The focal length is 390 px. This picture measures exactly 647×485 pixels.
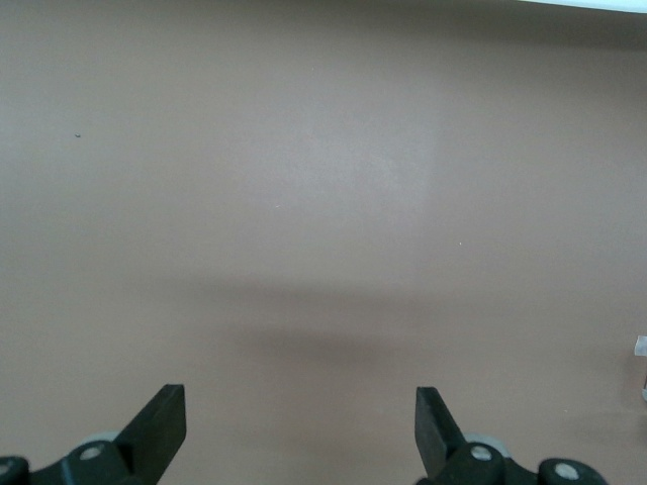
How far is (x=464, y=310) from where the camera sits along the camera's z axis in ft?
1.919

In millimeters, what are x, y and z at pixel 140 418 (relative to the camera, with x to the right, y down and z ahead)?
(-59, 54, 123)

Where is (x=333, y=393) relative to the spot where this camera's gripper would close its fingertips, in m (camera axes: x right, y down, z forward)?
(0.020, 0.162, 0.434)

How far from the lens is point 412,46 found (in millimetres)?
557

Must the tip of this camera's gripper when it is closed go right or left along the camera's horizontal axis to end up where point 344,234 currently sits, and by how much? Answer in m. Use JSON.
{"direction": "right", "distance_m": 0.036}

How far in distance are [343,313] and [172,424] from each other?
0.459m

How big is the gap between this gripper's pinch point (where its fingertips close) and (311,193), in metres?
0.435

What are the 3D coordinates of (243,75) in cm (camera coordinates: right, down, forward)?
(-12.1, -24.9, 56.5)

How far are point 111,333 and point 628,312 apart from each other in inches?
30.81

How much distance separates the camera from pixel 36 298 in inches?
23.46

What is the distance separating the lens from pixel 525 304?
22.94 inches

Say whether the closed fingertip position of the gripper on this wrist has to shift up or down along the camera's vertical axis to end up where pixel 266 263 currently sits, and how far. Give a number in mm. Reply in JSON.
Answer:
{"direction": "up", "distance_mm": 38}

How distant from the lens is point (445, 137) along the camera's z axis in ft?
1.857

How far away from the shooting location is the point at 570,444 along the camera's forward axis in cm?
59.7

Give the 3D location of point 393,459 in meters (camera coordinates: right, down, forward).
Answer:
(0.104, 0.330, 0.604)

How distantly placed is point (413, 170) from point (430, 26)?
204 mm

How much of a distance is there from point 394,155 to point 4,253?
1.991 feet

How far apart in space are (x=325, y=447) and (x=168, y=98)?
1.891ft

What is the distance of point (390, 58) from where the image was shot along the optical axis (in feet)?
1.833

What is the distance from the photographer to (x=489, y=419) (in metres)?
0.597

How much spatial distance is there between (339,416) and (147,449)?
52.7 cm

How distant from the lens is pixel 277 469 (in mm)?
609
